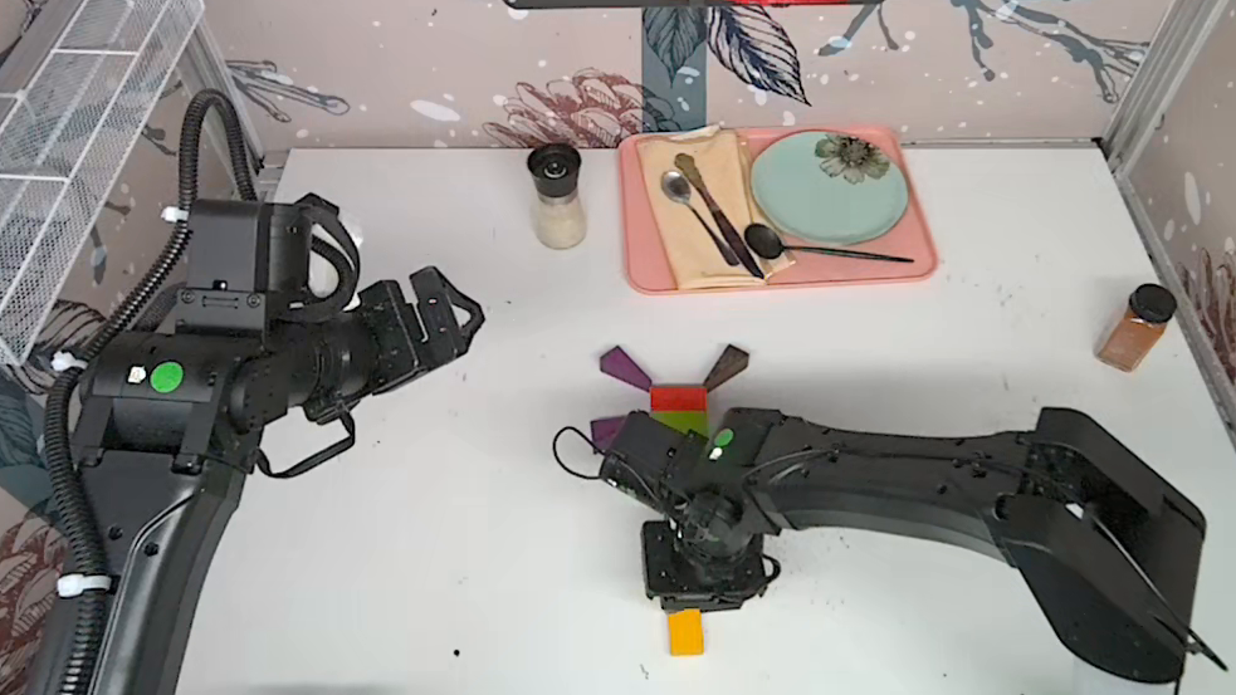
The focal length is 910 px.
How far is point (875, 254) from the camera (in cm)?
112.5
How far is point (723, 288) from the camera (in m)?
1.080
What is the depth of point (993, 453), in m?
0.523
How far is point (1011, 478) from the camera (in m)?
0.504
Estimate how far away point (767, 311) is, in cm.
107.3
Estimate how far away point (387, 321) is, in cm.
60.4
